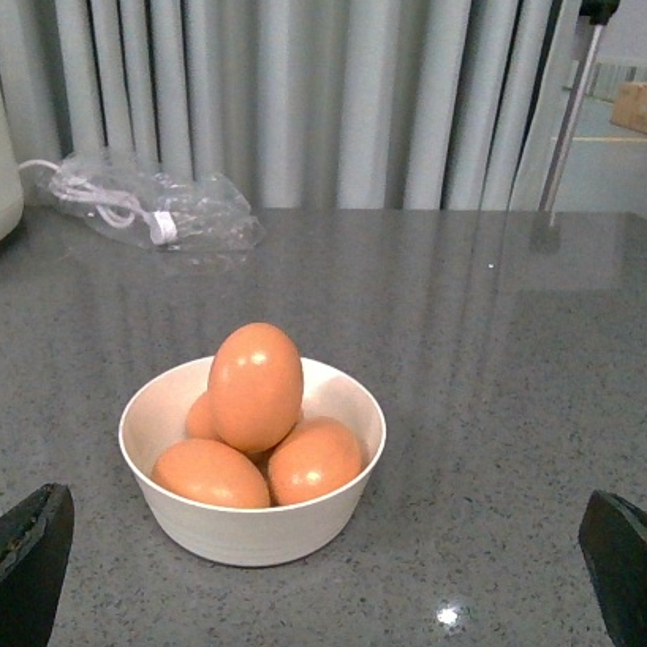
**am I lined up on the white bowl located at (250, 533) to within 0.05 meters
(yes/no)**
no

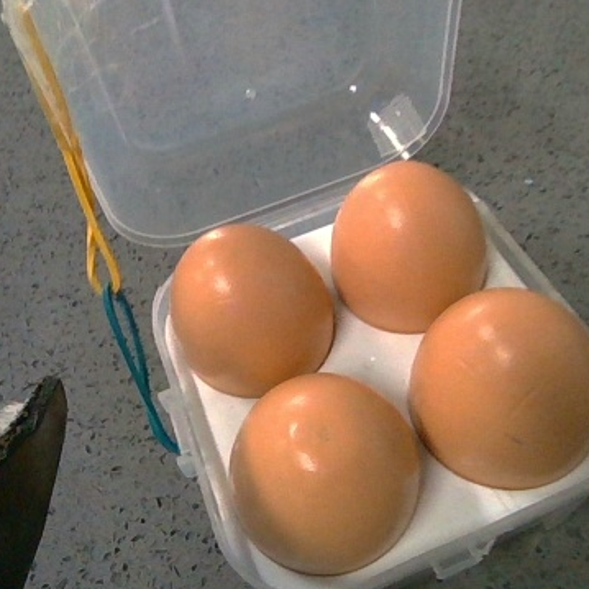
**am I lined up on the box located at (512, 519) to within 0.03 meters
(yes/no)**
no

